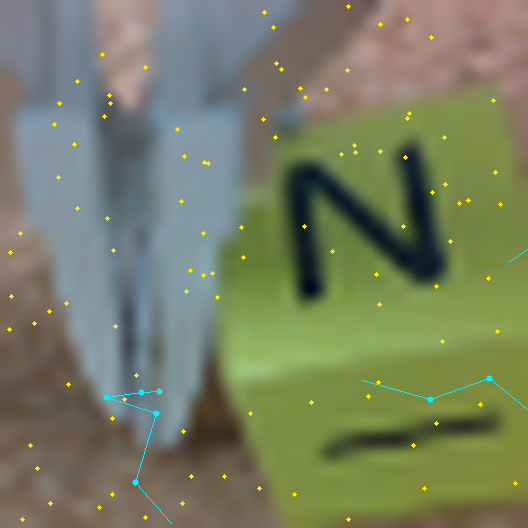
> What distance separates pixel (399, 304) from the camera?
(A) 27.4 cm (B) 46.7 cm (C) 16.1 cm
(C)
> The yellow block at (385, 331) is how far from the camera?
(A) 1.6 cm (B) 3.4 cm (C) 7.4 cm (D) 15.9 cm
(D)
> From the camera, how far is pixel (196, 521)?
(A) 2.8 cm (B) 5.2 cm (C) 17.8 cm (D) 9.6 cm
(C)
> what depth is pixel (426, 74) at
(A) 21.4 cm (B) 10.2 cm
(A)
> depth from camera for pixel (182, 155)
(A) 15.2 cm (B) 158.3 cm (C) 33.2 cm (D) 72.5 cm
(A)
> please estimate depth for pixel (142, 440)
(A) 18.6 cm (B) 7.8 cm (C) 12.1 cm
(A)
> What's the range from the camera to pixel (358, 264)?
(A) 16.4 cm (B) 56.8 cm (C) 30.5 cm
(A)
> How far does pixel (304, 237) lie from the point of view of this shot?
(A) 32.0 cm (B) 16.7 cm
(B)
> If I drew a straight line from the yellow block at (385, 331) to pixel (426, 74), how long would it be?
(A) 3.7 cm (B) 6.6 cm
(B)
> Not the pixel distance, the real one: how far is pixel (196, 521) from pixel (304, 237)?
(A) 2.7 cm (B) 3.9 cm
(B)
